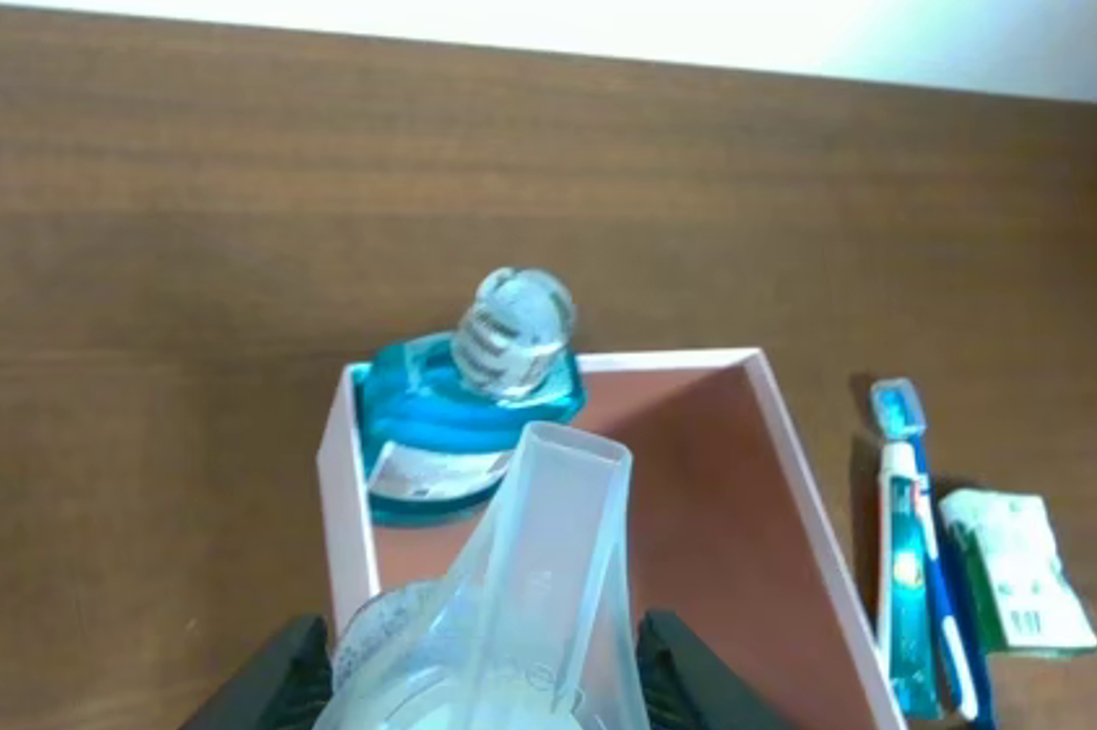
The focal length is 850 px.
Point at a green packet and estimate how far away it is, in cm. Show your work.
Position in the image: (1028, 611)
Edge pixels: (981, 492), (1046, 656)
Span in the image = √((1046 - 981)² + (656 - 492)²) = 176 px
Actual span ≈ 8.7 cm
Depth = focal length · actual span / span in the image = 850 · 8.7 / 176 = 42.0 cm
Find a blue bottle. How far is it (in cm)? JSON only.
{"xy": [456, 385], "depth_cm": 27.8}
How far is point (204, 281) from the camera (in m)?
0.43
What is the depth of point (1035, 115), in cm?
74.1
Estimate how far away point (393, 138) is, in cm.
51.2
